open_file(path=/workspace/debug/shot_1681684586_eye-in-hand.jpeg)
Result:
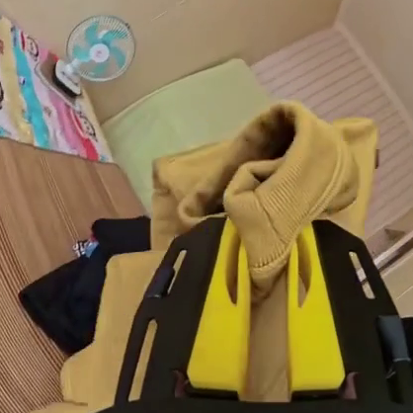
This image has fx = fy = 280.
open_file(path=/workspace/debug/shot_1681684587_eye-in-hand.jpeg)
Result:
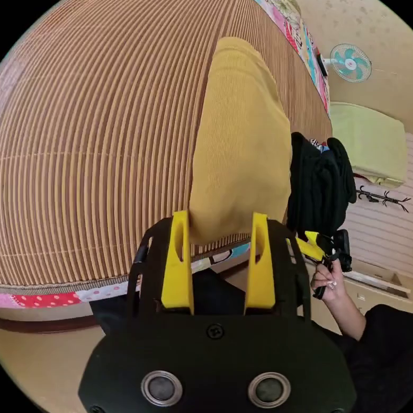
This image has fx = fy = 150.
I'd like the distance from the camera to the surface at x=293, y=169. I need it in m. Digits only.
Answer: 0.42
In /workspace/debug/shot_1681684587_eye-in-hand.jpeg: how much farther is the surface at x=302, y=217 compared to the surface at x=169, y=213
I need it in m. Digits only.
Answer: 0.27
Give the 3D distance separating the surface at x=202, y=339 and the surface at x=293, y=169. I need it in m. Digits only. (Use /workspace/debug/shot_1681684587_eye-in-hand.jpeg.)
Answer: 0.50
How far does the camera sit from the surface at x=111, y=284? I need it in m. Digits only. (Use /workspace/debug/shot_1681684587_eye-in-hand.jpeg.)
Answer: 0.16
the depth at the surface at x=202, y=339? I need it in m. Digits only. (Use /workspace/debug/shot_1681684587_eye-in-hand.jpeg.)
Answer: 0.04
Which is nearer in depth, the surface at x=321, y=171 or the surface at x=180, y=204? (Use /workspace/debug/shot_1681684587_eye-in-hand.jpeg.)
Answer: surface at x=180, y=204
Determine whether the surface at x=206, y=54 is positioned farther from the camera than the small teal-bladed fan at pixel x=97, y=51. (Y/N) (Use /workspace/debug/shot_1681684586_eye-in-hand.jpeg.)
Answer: Y.
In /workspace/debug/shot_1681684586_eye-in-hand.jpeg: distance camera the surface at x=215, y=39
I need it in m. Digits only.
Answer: 1.99
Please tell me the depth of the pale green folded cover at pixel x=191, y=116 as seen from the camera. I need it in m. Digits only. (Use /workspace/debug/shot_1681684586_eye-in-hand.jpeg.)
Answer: 2.31
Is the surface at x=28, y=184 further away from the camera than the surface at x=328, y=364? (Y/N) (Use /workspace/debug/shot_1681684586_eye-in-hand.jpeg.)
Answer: Y.
